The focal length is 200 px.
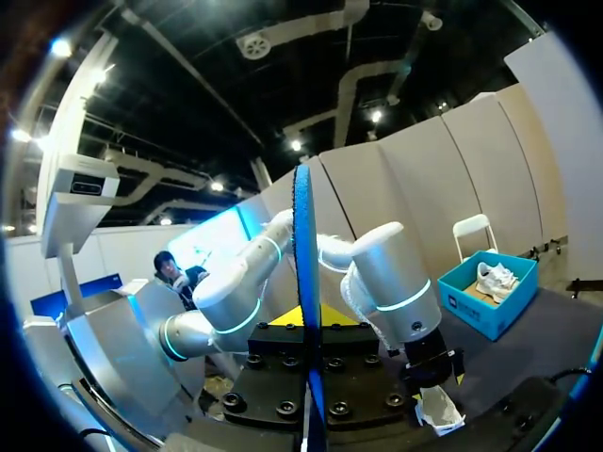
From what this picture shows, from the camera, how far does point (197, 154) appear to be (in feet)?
12.310

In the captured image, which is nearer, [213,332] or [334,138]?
[213,332]

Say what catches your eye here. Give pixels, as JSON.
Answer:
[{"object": "insole", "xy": [303, 274]}]

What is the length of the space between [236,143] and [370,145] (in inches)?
136.88

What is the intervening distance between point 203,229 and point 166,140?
2737 mm

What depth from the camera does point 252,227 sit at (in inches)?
80.63

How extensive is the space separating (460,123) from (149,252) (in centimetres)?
451.0

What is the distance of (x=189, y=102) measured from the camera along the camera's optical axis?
2.456 m

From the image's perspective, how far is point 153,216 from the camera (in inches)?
152.72

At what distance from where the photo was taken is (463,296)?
53.4 centimetres

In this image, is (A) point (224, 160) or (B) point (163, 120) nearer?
(B) point (163, 120)

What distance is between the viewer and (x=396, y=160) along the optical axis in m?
1.849

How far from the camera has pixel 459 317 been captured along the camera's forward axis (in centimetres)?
58.2

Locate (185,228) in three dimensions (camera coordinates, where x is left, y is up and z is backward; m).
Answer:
(2.645, 0.066, -3.427)

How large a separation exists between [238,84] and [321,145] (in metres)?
2.955

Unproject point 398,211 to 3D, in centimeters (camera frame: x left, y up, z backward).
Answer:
(-83.2, 20.2, -185.3)

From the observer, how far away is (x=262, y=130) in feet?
13.317

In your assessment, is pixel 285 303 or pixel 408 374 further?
pixel 285 303
